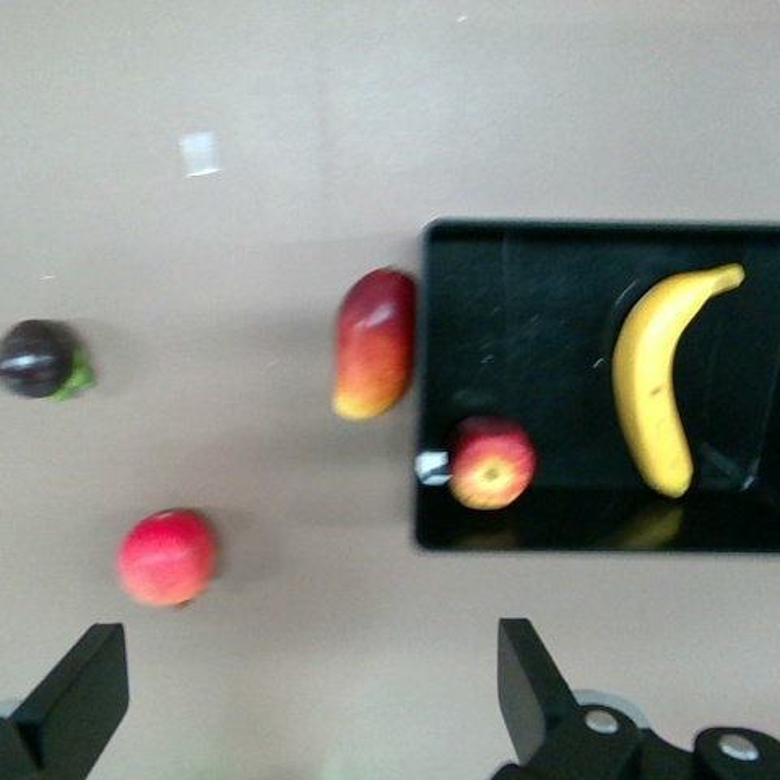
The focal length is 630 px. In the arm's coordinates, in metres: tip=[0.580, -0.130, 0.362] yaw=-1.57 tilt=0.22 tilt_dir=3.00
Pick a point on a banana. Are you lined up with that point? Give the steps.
Banana: at (660, 317)
Spot straight below the gripper: (355, 350)
Offset right in the image ~ 0.232 m
Offset up in the image ~ 0.018 m
Image right, in the arm's axes = (cos(yaw), sin(yaw)) = (cos(-1.57), sin(-1.57)) = (0.001, -1.000)
Image up, in the arm's axes = (-sin(yaw), cos(yaw)) = (1.000, 0.001)
Move = offset right * image right + offset up * image up = 0.232 * (0.001, -1.000) + 0.018 * (1.000, 0.001) = (0.018, -0.232) m
New position = tip + move = (0.580, -0.130) + (0.018, -0.232) = (0.598, -0.362) m
Length of the move = sqrt(0.018**2 + (-0.232)**2) = 0.233 m
Lined up (within 0.02 m)? 0.233 >= 0.02, so no
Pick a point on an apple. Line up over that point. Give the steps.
Apple: at (489, 447)
Spot straight below the gripper: (355, 350)
Offset right in the image ~ 0.102 m
Offset up in the image ~ -0.075 m
Image right, in the arm's axes = (cos(yaw), sin(yaw)) = (cos(-1.57), sin(-1.57)) = (0.001, -1.000)
Image up, in the arm's axes = (-sin(yaw), cos(yaw)) = (1.000, 0.001)
Move = offset right * image right + offset up * image up = 0.102 * (0.001, -1.000) + (-0.075) * (1.000, 0.001) = (-0.075, -0.102) m
New position = tip + move = (0.580, -0.130) + (-0.075, -0.102) = (0.505, -0.232) m
Length of the move = sqrt((-0.075)**2 + (-0.102)**2) = 0.127 m
Already lined up (within 0.02 m)? 0.127 >= 0.02, so no
